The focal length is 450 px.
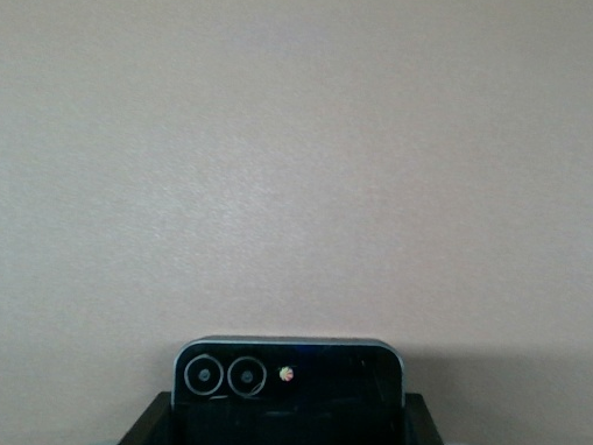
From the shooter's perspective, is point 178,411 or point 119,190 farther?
point 119,190

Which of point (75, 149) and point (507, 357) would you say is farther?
point (75, 149)

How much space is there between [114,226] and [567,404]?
17.0 cm

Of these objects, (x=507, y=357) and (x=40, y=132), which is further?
(x=40, y=132)

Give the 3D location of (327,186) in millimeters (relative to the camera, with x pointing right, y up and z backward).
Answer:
(11, 13, -162)

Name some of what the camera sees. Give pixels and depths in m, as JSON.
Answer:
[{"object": "small black flip phone", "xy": [287, 414], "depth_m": 0.139}]

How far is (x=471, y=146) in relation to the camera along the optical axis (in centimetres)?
16.2

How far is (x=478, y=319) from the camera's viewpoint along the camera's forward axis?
0.497ft

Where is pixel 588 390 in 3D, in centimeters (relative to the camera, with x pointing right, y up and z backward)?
(10.1, -5.8, -14.5)

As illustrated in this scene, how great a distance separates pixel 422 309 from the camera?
6.04 inches

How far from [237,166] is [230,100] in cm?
2.5

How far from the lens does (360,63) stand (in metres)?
0.170

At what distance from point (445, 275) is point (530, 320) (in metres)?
0.034

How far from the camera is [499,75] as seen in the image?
16.6 cm

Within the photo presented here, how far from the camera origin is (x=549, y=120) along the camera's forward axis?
0.533ft

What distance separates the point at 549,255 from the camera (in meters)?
0.154

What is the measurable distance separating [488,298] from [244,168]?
98mm

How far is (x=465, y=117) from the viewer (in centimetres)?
16.4
